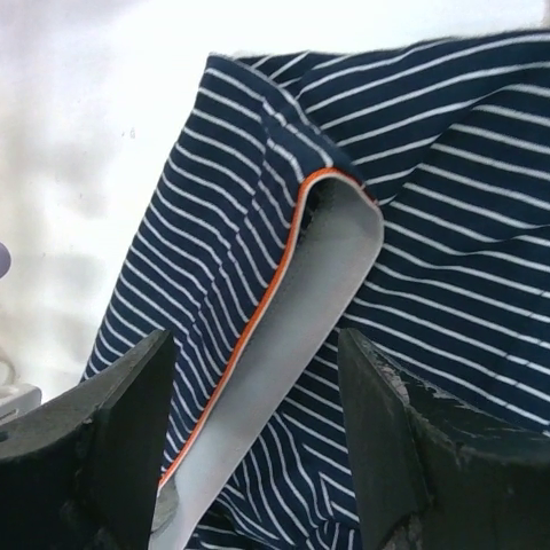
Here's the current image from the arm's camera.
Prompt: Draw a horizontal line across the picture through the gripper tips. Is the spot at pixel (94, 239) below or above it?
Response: above

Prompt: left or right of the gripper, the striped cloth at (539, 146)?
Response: right

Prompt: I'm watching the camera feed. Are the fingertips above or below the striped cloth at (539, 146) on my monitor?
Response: below

